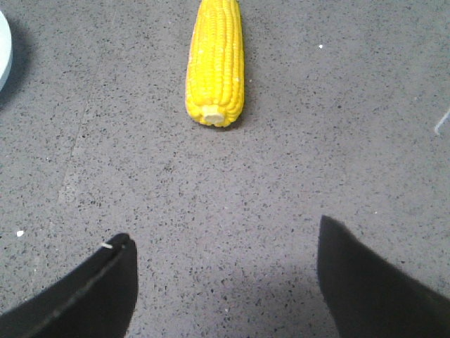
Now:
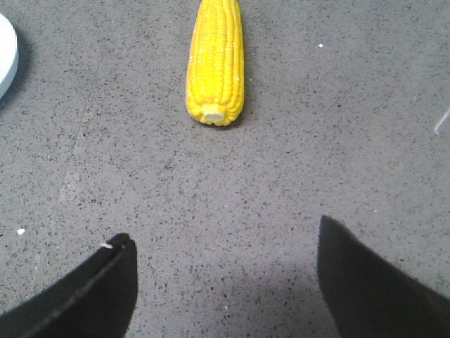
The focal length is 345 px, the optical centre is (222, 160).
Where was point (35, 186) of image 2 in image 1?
[34, 188]
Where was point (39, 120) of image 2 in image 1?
[38, 121]
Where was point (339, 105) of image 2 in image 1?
[339, 106]
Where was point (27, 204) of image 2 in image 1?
[26, 206]
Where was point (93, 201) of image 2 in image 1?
[92, 202]
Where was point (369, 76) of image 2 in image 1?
[369, 77]
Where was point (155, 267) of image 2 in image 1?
[155, 269]
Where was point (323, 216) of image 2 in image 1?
[323, 216]
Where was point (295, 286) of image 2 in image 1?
[296, 288]
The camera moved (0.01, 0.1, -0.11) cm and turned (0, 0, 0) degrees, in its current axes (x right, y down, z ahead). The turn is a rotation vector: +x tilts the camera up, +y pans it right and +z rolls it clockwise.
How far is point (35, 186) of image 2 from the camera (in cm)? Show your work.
Same point in image 1: (34, 188)
Lens distortion: small
With the camera's turn undone = (34, 188) rotated by (0, 0, 0) degrees = (34, 188)
Disparity in y = 188 - 186 = 2 px, too small to triangulate
Estimated depth ≈ 28.4 cm
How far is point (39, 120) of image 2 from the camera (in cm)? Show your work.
Same point in image 1: (38, 121)
Lens distortion: small
With the camera's turn undone = (38, 121) rotated by (0, 0, 0) degrees = (38, 121)
Disparity in x = 38 - 39 = -1 px, too small to triangulate
Estimated depth ≈ 31.7 cm
